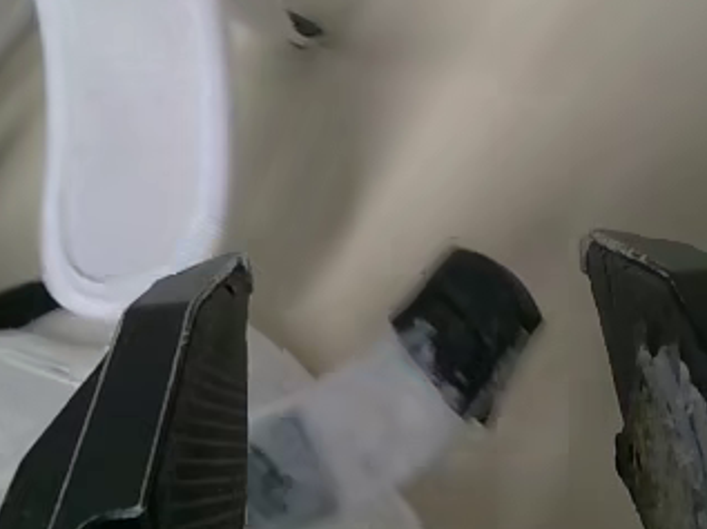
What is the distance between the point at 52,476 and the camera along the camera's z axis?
0.218ft

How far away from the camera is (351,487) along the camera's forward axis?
4.65 inches

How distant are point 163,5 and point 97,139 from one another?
30 mm

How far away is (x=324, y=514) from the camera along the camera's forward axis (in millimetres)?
118

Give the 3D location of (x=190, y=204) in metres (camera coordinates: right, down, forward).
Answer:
(-0.027, -0.010, 0.147)

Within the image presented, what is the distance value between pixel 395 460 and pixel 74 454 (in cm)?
5.8

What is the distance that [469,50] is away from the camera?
0.215 m

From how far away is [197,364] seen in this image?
7.7cm

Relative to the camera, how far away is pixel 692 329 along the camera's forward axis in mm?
72

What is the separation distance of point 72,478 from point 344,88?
171mm

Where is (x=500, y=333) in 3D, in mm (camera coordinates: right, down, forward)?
(20, 9, 119)

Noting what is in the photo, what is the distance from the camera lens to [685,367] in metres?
0.074

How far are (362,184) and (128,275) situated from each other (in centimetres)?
7.4

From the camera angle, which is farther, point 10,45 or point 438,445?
point 10,45

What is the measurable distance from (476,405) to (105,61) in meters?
0.093

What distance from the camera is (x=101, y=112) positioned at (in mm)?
161

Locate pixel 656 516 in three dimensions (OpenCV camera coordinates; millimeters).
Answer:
(29, 24, 83)

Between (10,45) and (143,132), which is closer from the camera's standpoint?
(143,132)

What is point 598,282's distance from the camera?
0.113 metres
